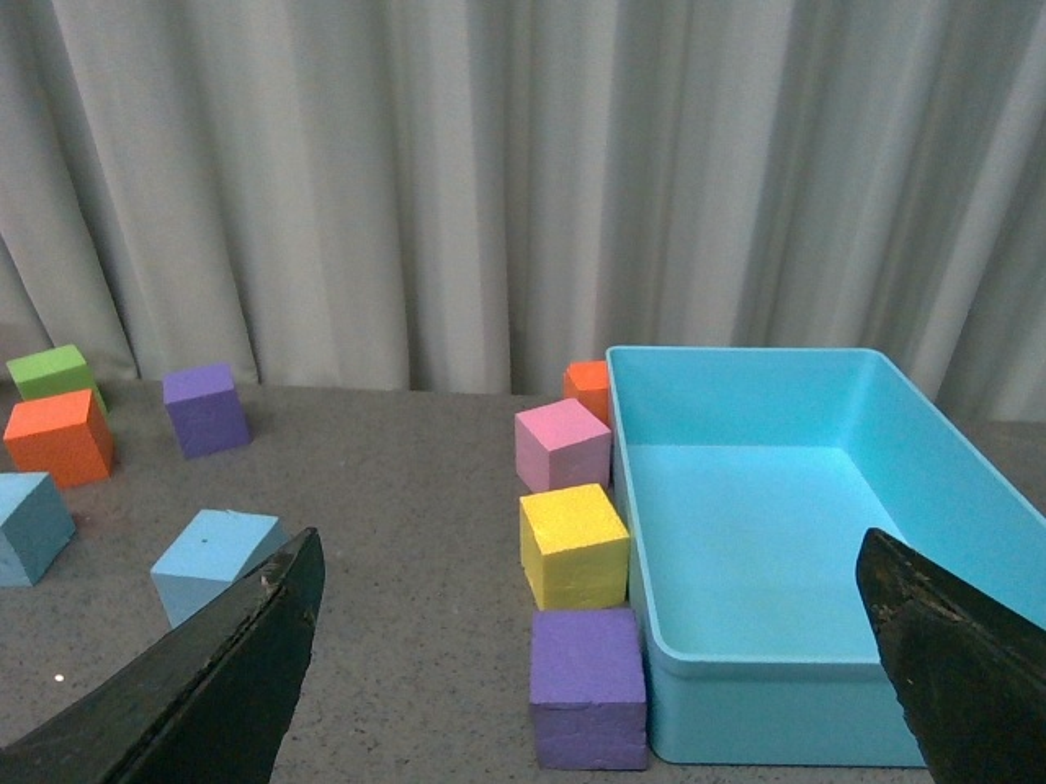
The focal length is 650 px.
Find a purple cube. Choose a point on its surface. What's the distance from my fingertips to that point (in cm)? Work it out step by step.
Where the fingertips would meet: at (575, 546), depth ≈ 10.0 cm
Purple cube: at (585, 660), depth ≈ 33.8 cm
Ahead = object depth − fingertip depth = 33.8 − 10.0 = 23.8 cm
Right of the fingertips ≈ 2.4 cm
Down from the fingertips ≈ 11.3 cm
Distance = √(ahead² + right² + down²) = √(23.8² + 2.4² + 11.3²) = 26.5 cm
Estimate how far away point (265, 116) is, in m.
0.58
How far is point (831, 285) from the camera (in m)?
0.64
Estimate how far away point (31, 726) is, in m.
0.37
